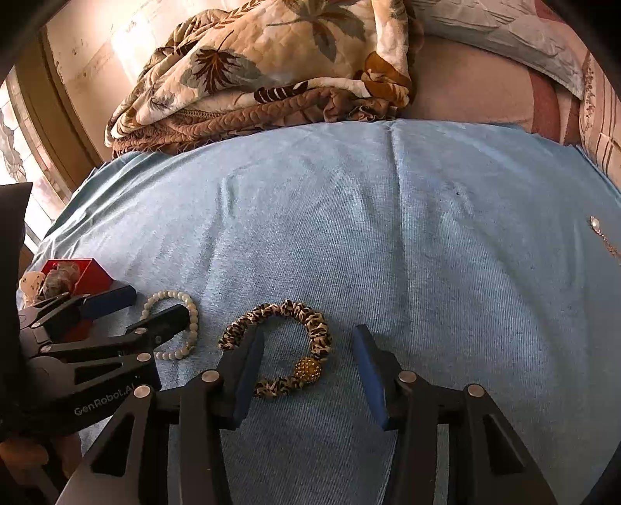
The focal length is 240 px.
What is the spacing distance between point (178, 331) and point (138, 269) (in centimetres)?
10.7

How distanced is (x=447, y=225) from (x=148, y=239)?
0.281 meters

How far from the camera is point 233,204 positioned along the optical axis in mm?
213

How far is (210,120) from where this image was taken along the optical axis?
33.5 centimetres

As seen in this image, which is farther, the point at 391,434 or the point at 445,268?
the point at 445,268

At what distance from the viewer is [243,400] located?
2.85 inches

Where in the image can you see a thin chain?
(597,229)

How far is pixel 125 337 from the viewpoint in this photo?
0.307ft

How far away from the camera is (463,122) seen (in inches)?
10.54

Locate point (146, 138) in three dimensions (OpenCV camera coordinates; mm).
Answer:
(-396, -323, 426)

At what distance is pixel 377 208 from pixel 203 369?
16.2 centimetres

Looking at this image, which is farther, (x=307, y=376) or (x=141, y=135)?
(x=141, y=135)

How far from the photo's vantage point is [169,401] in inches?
2.44

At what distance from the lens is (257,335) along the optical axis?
0.345 feet

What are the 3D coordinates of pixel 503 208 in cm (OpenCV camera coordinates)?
(16.3, -4.9, 14.2)

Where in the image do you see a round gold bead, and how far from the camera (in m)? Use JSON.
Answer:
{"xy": [307, 369], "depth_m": 0.107}

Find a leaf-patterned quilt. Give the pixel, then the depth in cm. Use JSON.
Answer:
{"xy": [272, 70], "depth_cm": 25.4}

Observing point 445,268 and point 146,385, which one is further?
point 445,268

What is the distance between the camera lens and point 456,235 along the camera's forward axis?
14.0 cm

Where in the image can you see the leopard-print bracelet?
[285, 346]

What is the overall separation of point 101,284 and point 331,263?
229mm
